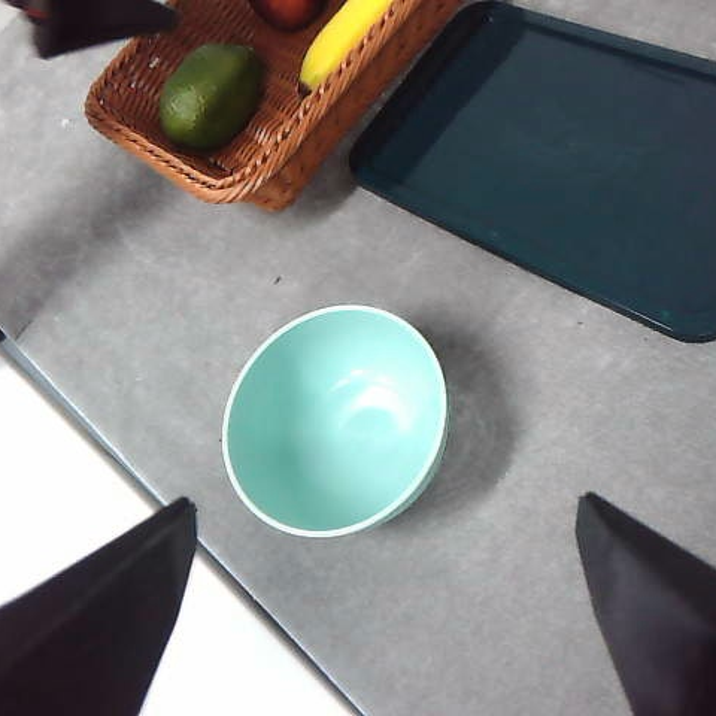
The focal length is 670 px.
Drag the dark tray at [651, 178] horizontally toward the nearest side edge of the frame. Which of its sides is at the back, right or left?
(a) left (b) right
(a)
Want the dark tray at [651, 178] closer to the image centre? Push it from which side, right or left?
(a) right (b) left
(a)
